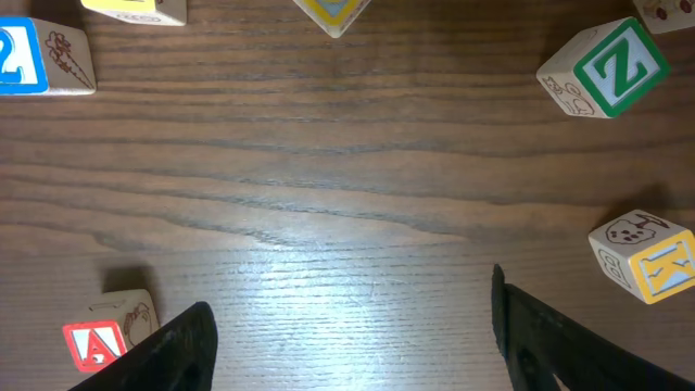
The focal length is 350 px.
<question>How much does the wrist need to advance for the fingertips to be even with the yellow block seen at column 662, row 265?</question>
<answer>3 in</answer>
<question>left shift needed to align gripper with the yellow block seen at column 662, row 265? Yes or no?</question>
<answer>no</answer>
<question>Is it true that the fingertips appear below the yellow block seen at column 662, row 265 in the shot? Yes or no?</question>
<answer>yes</answer>
